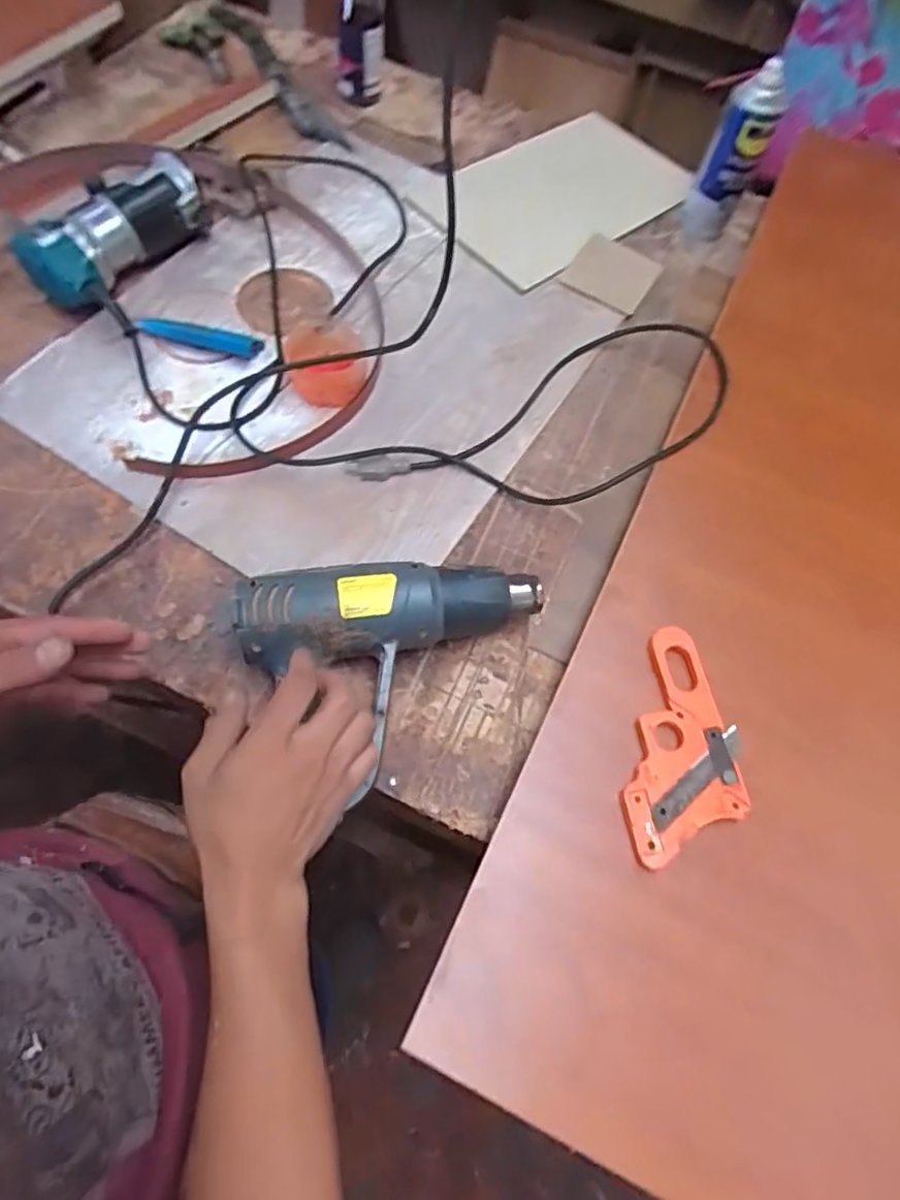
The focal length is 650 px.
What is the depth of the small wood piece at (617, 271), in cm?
80.1
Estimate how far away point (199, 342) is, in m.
0.693
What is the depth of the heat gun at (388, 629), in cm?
53.4
